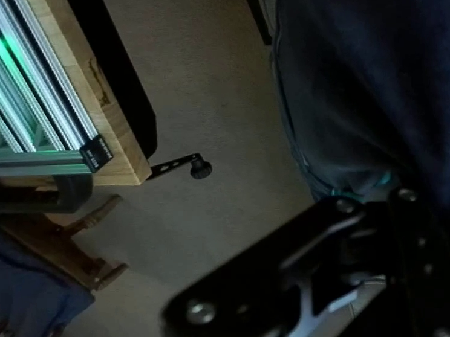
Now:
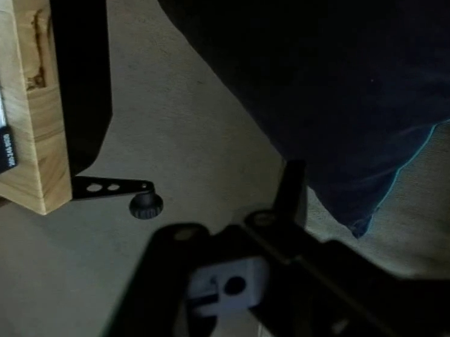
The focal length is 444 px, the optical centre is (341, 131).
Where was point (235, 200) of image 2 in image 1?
[291, 189]
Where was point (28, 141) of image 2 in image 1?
[113, 139]
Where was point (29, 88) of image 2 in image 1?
[101, 105]
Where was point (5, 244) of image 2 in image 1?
[136, 307]
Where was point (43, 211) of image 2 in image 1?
[138, 182]
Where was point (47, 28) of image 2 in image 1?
[98, 68]
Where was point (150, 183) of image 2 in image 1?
[197, 154]
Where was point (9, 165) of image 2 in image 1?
[109, 158]
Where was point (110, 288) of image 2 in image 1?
hidden
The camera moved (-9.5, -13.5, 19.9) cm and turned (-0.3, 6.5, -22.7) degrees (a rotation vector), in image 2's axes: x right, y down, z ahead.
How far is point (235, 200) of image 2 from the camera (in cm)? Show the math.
Same point in image 1: (291, 189)
Lens distortion: small
Without the rotation = (291, 189) rotated by (0.3, -6.5, 22.7) degrees = (222, 154)
Shift in y = 154 - 200 = -46 px
Pixels from centre = 154 - 131 = 23 px
Depth = (focal length · move down - pixels from centre · move ahead) / shift = (444 · (-13.5) - 23 · 19.9) / (-46) = (-5994 - 457.7) / (-46) = -6451.7 / (-46) = 140.3 cm
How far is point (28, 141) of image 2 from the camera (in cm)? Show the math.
Same point in image 1: (113, 139)
Lens distortion: small
Without the rotation = (113, 139) rotated by (0.3, -6.5, 22.7) degrees = (63, 32)
Shift in y = 32 - 141 = -109 px
Pixels from centre = 32 - 131 = -99 px
Depth = (focal length · move down - pixels from centre · move ahead) / shift = (444 · (-13.5) - (-99) · 19.9) / (-109) = (-5994 - (-1970.1)) / (-109) = -4023.9 / (-109) = 36.9 cm
